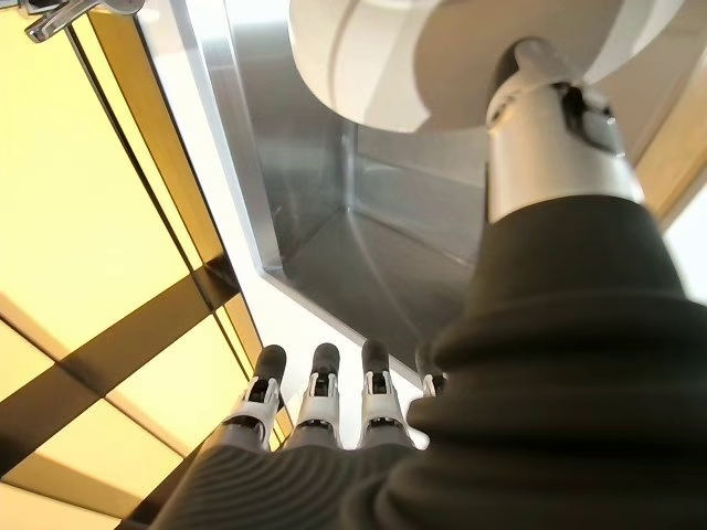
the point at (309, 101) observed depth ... 0.464 meters.
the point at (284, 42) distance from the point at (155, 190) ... 0.289 meters.
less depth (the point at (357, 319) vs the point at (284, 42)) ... The point at (284, 42).
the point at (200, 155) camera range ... 0.470 meters.
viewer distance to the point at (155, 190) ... 0.515 meters.
